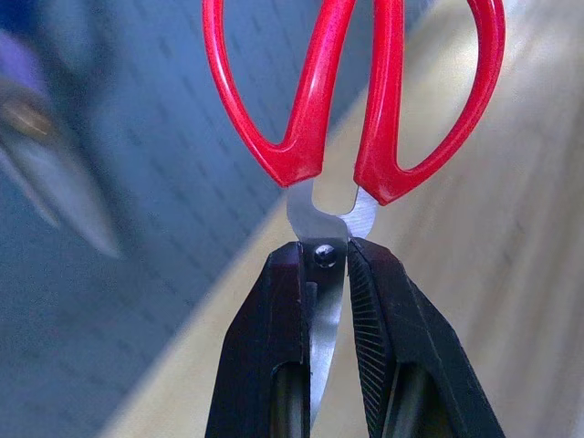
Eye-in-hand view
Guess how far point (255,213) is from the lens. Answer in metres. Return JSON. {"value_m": 0.304}
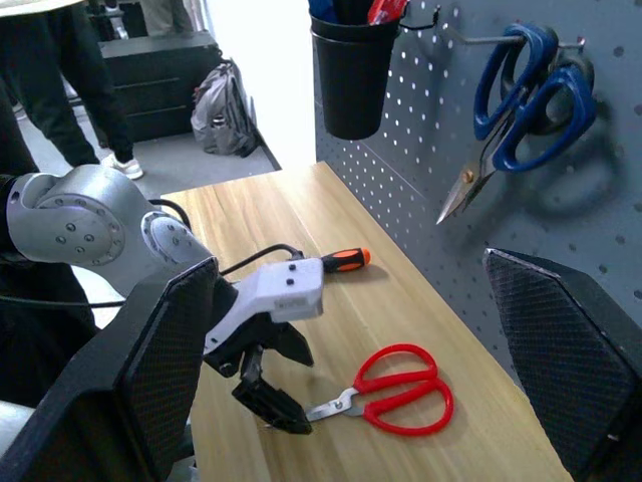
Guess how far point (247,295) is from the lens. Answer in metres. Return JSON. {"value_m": 0.300}
